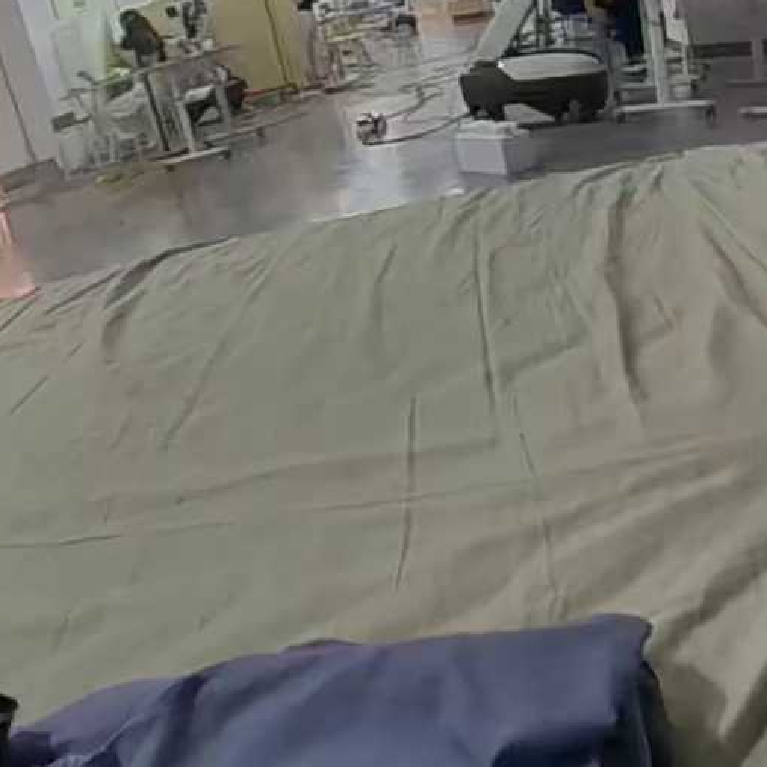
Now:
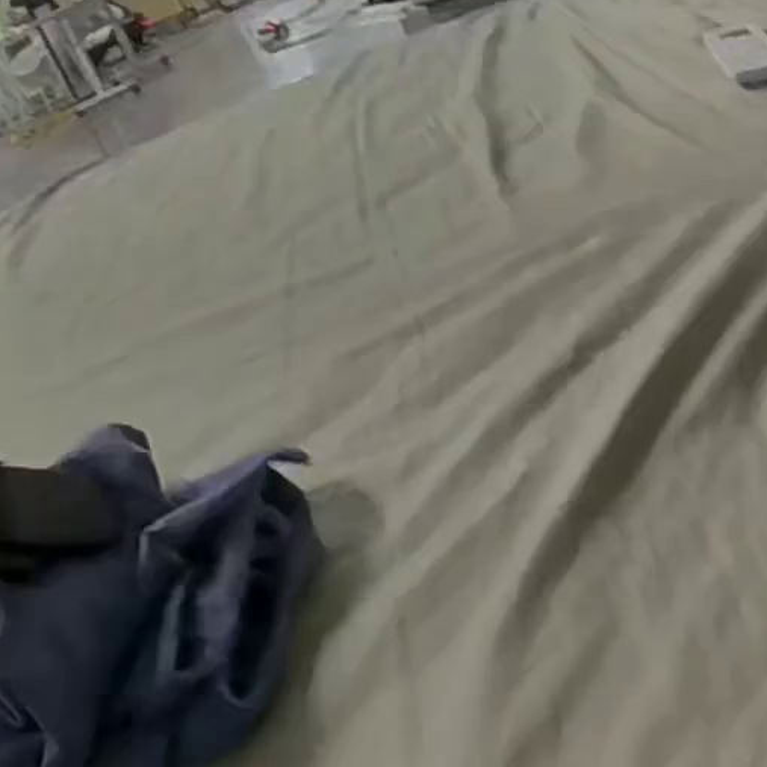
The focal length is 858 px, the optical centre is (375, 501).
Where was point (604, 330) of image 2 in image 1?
[735, 579]
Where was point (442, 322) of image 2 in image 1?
[572, 534]
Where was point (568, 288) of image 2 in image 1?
[700, 522]
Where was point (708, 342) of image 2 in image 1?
out of view
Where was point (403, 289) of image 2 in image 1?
[531, 484]
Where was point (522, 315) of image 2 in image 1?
[654, 544]
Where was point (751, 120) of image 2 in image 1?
out of view
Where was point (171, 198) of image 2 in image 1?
[282, 311]
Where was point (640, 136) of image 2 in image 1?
out of view
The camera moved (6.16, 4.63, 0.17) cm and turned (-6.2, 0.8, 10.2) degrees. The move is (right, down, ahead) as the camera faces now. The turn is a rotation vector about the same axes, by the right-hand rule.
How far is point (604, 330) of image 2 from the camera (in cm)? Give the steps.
Match in image 1: (735, 579)
Lens distortion: too large to triangulate
Depth by eye ≈ 40.0 cm
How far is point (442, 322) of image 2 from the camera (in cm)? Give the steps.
Match in image 1: (572, 534)
Lens distortion: small
Without the rotation = (572, 534) rotated by (6.2, -0.8, -10.2) degrees = (555, 407)
Disparity in x = 555 - 442 = 113 px
Pixels from centre = 555 - 375 = 180 px
Depth = (focal length × move right - pixels from centre × move ahead) / disparity = (858 × 6.16 - 180 × 0.17) / 113 = (5285.28 - 30.6) / 113 = 5254.68 / 113 = 46.5 cm
